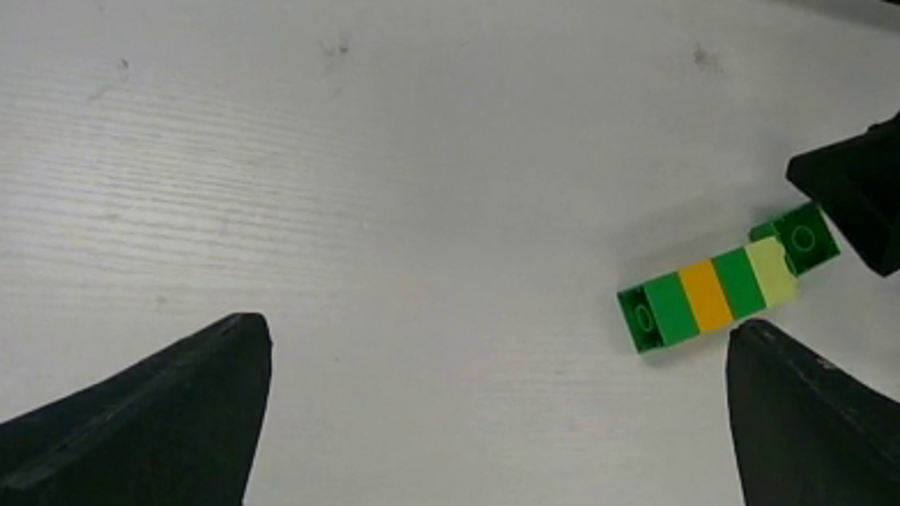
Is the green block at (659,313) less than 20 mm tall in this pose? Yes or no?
No
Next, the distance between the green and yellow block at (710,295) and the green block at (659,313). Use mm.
28
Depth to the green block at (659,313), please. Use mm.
411
